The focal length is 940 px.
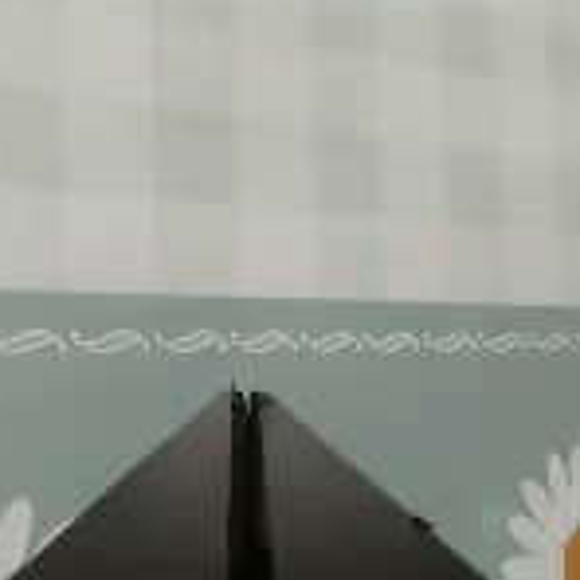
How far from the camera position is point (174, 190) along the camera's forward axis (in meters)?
0.38

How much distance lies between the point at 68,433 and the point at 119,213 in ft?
0.28

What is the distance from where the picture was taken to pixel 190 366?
376mm

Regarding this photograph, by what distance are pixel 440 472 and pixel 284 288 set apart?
0.378 feet

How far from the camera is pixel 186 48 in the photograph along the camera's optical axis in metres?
0.39

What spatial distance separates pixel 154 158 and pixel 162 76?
0.04 metres

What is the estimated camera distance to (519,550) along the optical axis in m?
0.45

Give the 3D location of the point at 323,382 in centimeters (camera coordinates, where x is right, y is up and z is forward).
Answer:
(1.4, -4.0, 40.7)

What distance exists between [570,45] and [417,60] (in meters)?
0.11

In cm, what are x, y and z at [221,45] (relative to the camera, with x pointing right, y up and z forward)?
(-2.9, 10.4, 39.8)

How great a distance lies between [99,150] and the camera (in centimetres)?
36.5

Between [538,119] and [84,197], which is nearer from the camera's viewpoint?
[84,197]

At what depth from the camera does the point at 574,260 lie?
0.49m

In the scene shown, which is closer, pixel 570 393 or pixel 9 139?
pixel 9 139

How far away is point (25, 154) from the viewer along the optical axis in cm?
35.0

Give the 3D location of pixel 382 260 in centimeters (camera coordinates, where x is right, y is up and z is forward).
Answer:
(4.2, 1.3, 43.0)

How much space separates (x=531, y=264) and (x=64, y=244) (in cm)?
24.1

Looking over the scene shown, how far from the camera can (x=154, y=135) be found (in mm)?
378

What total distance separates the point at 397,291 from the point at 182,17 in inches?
6.07

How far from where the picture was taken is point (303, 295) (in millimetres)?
407

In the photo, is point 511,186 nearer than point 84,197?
No
